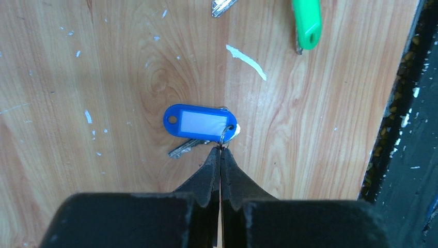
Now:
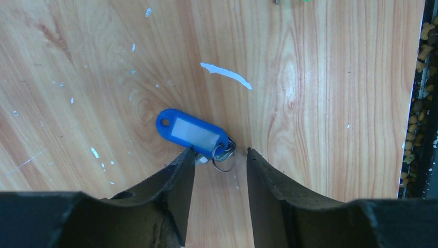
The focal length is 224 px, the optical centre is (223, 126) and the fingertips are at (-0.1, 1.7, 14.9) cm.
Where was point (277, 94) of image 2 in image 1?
[286, 89]
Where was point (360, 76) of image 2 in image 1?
[352, 87]
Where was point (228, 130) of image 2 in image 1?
[236, 115]
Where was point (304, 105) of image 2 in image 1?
[305, 103]
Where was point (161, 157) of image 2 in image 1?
[162, 133]
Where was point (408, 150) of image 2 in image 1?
[370, 158]
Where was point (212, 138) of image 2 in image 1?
[220, 123]
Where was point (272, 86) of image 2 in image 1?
[284, 81]
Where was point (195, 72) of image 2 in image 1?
[219, 53]
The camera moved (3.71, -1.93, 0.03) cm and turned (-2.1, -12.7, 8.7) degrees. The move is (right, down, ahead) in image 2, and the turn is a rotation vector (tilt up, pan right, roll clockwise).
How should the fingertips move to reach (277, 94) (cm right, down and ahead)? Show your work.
Same point in image 1: (286, 89)
Lens distortion: small
Without the rotation = (286, 89) rotated by (2.1, 12.7, -8.7) degrees = (337, 63)
Parallax in x = 337 - 277 = 60 px
Pixels from centre = 337 - 223 = 114 px
Depth = (focal length * move right - pixels from centre * move ahead) / parallax = (224 * 3.71 - 114 * 0.03) / 60 = (831.04 - 3.42) / 60 = 827.62 / 60 = 13.8 cm
Right of the camera = (x - centre x) * depth / focal length = (277 - 223) * 13.8 / 224 = 3.3 cm
Down from the camera = (y - centre y) * depth / focal length = (94 - 126) * 13.8 / 224 = -2.0 cm
Offset = (right, down, depth) - fingertips = (3.3, -2.0, 13.8) - (-0.1, 1.7, 14.9) = (3.4, -3.7, -1.1) cm
Would closing now pinch that exact spot? no
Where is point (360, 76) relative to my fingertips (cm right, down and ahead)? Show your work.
Same point in image 1: (352, 87)
Lens distortion: small
Without the rotation = (352, 87) rotated by (2.1, 12.7, -8.7) degrees = (421, 44)
Parallax in x = 421 - 360 = 61 px
Pixels from centre = 421 - 223 = 198 px
Depth = (focal length * move right - pixels from centre * move ahead) / parallax = (224 * 3.71 - 198 * 0.03) / 61 = (831.04 - 5.94) / 61 = 825.1 / 61 = 13.5 cm
Right of the camera = (x - centre x) * depth / focal length = (360 - 223) * 13.5 / 224 = 8.3 cm
Down from the camera = (y - centre y) * depth / focal length = (76 - 126) * 13.5 / 224 = -3.0 cm
Offset = (right, down, depth) - fingertips = (8.3, -3.0, 13.5) - (-0.1, 1.7, 14.9) = (8.4, -4.7, -1.4) cm
Would closing now pinch that exact spot? no
